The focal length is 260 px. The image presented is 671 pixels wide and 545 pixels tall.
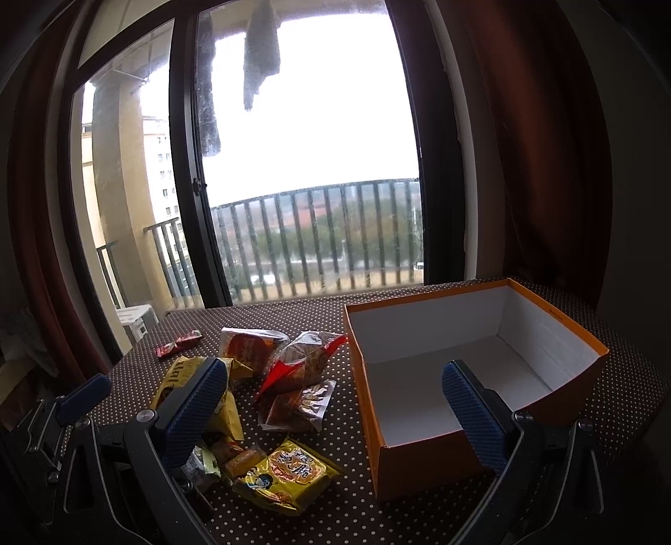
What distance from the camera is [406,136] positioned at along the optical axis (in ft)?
2.266

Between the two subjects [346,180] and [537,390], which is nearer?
[537,390]

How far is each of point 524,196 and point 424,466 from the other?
0.629 m

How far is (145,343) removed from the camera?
1.833 feet

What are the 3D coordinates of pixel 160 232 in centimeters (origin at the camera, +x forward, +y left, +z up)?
(227.7, 183.9, 62.0)

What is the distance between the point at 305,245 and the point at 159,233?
231.2 centimetres

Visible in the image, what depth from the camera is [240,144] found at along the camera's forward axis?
71.4 cm

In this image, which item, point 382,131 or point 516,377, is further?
point 382,131

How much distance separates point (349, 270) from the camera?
88.9cm

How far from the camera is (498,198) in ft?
1.935

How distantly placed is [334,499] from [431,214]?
2.488ft

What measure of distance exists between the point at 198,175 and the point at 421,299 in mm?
788

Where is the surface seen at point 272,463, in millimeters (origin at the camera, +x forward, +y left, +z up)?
(239, 68, -192)

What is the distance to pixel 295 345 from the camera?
0.391m

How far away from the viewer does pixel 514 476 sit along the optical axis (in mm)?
41

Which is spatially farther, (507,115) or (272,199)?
(272,199)

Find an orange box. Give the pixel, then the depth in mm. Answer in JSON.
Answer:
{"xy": [500, 370], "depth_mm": 337}

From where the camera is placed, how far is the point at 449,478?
0.195 m
